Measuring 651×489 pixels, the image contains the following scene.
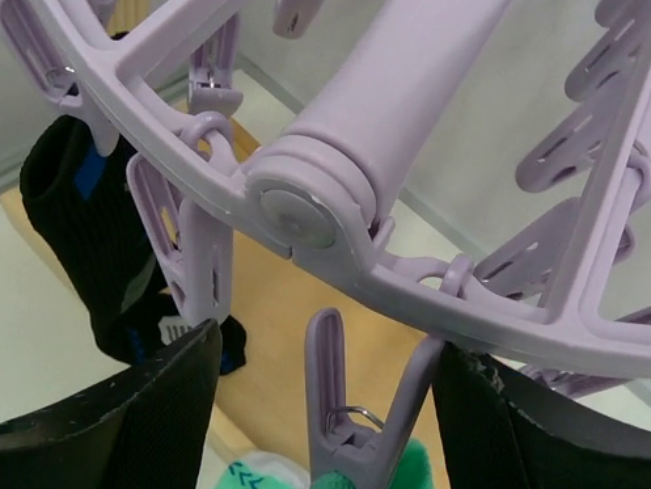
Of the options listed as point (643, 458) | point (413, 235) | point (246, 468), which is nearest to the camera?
point (643, 458)

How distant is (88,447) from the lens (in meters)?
0.07

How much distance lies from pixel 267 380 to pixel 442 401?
1.197 feet

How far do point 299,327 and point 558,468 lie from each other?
45.3 cm

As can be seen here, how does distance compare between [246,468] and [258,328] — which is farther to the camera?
[258,328]

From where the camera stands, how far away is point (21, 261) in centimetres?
47.9

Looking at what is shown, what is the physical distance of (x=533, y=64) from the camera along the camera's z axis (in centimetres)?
47.3

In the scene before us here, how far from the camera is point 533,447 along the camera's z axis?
0.240 feet

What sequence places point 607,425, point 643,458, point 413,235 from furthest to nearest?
point 413,235 > point 607,425 > point 643,458

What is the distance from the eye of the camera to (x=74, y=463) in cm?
6.4

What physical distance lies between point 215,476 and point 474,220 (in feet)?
1.33

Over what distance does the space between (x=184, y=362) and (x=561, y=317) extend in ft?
0.28

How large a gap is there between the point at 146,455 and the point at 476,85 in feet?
1.67

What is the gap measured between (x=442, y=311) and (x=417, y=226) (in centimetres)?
53.0

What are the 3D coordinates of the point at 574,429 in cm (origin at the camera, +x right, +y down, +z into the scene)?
(3.7, 2.7, 7.4)

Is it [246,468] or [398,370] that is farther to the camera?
[398,370]

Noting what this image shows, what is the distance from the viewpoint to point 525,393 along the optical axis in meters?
0.09

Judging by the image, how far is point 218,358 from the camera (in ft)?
0.48

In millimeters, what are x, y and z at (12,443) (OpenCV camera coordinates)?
(-39, 25, 64)

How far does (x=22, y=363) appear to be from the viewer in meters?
0.43

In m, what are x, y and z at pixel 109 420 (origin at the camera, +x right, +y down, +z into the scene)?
(-0.033, 0.027, 0.078)

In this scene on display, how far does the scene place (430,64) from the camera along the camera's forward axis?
0.378 feet

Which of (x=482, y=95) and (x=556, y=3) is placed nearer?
(x=556, y=3)
